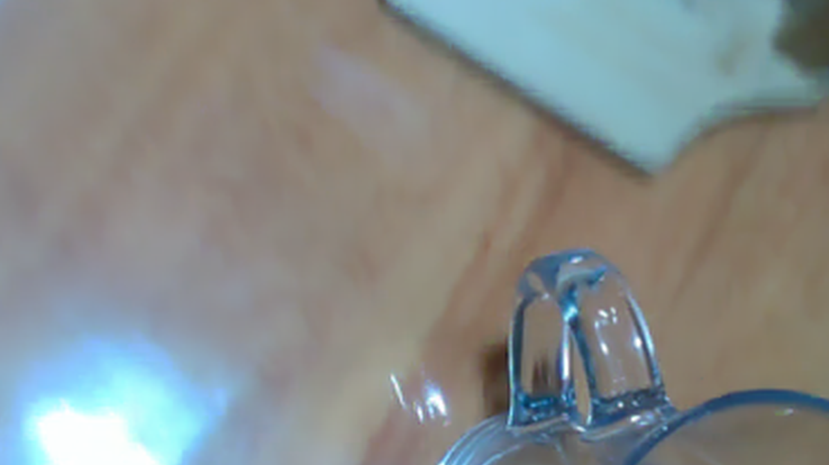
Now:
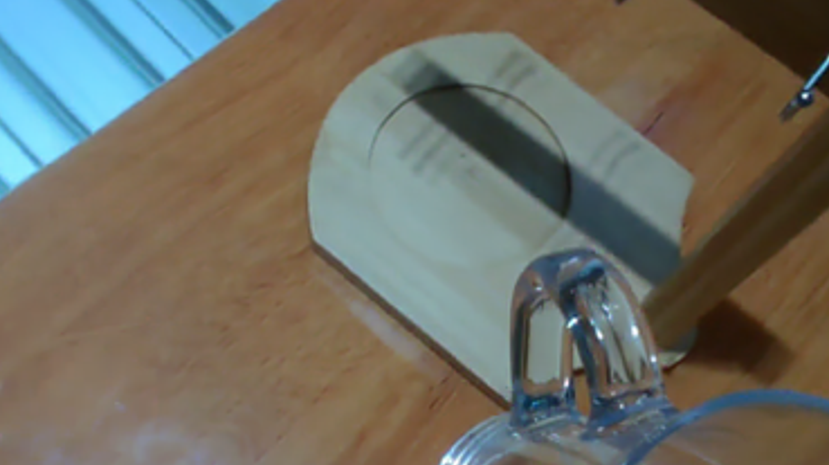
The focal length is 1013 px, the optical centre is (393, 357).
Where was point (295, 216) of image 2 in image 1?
out of view
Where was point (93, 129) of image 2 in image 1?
out of view
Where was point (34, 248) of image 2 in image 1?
[45, 58]
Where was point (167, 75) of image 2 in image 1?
out of view
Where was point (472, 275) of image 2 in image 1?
[578, 18]
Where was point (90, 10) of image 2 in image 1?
out of view
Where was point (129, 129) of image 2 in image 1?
out of view
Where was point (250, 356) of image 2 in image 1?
[336, 156]
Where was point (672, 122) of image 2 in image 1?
out of view
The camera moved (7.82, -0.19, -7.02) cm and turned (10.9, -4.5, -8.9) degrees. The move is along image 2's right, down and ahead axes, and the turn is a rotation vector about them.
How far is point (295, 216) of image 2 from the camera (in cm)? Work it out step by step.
Same point in image 1: out of view, so can't triangulate
Depth ≈ 47.3 cm
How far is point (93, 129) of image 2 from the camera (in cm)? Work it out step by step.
Same point in image 1: out of view, so can't triangulate
Depth ≈ 47.6 cm
